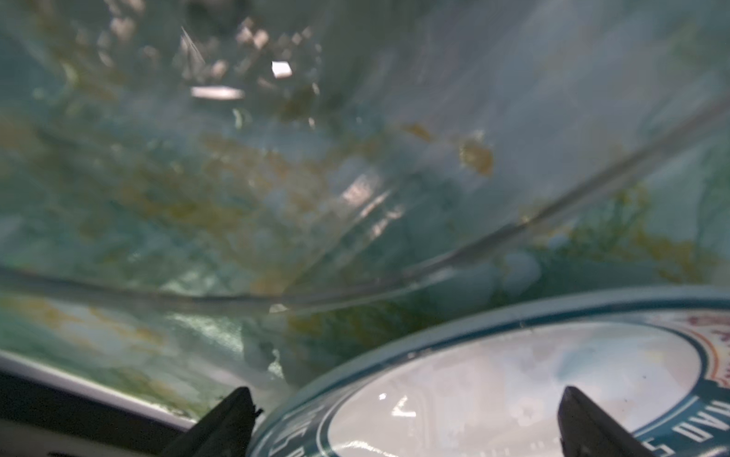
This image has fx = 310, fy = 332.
[request] Say the depth of point (302,239).
[A] 66 millimeters
[B] 111 millimeters
[reply] A
[request] Along the viewing direction, how far away is point (639,179)?
[A] 7 millimeters
[B] 54 millimeters
[C] 14 millimeters
[D] 28 millimeters
[reply] B
[request] what depth is point (604,395) at
[A] 56 millimeters
[B] 106 millimeters
[C] 200 millimeters
[D] 380 millimeters
[reply] B
[request] Point (301,276) closer than 200 millimeters to the lens?
[A] Yes
[B] No
[reply] A
